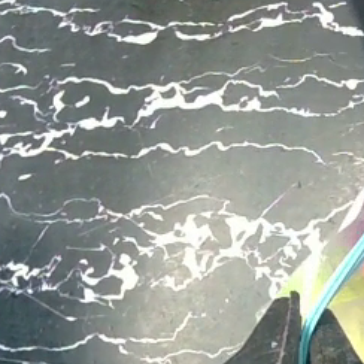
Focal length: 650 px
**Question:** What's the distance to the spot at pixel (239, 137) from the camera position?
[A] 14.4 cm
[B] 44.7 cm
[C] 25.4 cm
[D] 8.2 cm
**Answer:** B

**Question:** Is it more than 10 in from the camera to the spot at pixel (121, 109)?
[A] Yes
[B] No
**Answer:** A

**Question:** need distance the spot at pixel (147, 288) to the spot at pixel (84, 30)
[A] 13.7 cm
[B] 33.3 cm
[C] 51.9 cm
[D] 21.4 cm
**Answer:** D

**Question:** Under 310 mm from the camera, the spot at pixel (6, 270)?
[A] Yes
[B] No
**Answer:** B

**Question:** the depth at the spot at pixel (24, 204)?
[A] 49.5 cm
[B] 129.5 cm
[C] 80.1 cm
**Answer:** A

